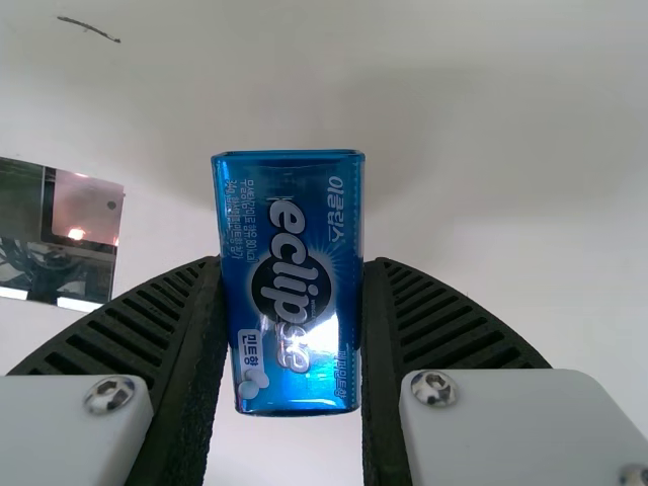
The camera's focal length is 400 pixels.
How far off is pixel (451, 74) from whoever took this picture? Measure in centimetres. 15.7 cm
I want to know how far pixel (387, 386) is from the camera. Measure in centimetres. 7.0 cm
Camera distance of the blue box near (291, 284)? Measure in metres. 0.104 m
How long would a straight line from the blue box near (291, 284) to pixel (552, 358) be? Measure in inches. 6.0 in
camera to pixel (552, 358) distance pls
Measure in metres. 0.190 m
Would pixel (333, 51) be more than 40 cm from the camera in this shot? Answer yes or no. no
